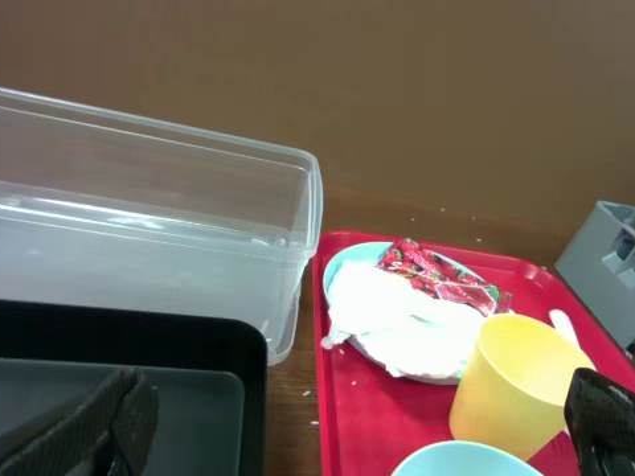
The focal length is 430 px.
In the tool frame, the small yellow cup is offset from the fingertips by 0.085 m to the right, 0.131 m down and 0.109 m forward.
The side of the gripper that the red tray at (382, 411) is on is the right.
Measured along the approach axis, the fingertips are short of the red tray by 0.147 m.
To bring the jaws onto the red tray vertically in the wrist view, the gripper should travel 0.170 m down.
